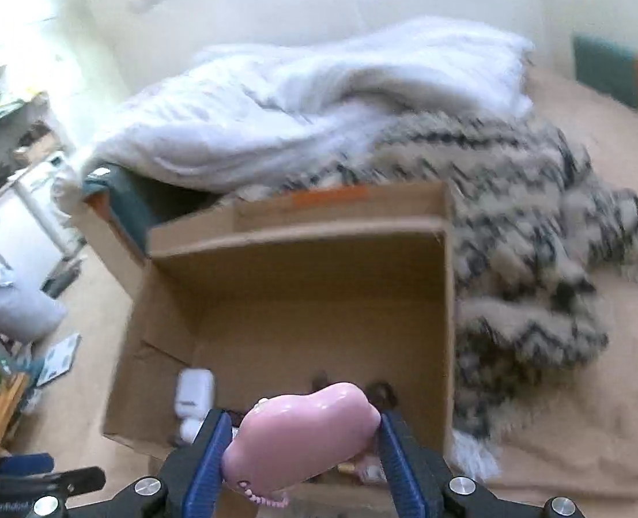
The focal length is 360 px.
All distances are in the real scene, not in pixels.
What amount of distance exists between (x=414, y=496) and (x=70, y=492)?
0.229m

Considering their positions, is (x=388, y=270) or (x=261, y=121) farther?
(x=261, y=121)

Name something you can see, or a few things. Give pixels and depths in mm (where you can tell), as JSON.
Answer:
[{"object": "open cardboard box", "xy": [445, 333]}, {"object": "black-and-cream patterned blanket", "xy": [528, 253], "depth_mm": 287}, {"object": "white duvet", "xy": [338, 103], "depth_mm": 722}]

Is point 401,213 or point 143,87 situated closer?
point 401,213

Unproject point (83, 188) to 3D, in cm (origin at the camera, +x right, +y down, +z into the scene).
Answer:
(-42.6, -15.3, 54.5)

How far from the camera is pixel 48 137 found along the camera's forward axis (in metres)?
2.355

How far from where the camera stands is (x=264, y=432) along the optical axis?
0.096 meters

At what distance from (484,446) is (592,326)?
0.433ft

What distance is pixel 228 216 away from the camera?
48.9 cm

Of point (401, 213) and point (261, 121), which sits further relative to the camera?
point (261, 121)

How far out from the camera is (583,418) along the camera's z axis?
0.733ft

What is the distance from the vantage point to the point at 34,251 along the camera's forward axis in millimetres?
2118

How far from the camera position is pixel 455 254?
35.8cm

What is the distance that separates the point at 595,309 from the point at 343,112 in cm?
60.6

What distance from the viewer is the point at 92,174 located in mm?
574

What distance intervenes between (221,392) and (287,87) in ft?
2.446

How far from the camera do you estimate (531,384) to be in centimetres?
25.2

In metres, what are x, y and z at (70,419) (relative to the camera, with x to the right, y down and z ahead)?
(-0.972, 0.573, 1.021)
